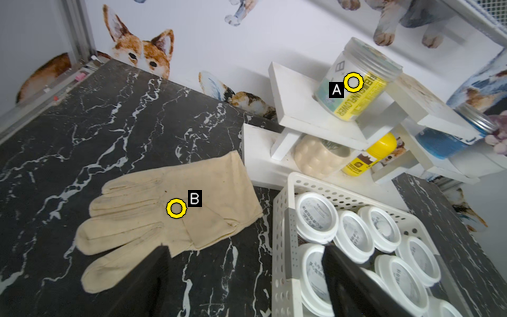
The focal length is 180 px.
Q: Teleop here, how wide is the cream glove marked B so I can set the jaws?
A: About 12.5 centimeters.
